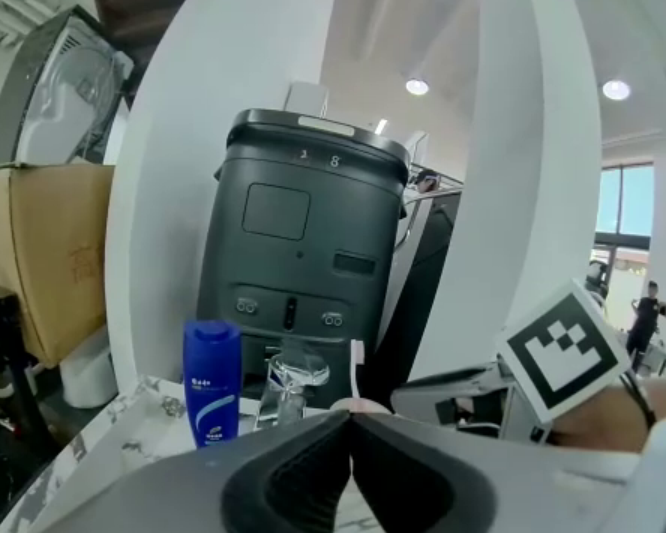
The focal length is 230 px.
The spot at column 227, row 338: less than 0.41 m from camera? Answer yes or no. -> Yes.
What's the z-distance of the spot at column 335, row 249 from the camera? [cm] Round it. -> Around 58 cm.
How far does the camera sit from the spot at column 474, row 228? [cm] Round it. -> Around 44 cm.
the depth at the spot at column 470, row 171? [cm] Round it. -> Around 49 cm.
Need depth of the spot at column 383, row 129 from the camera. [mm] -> Around 4881 mm.
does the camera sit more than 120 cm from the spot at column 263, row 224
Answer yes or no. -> No.
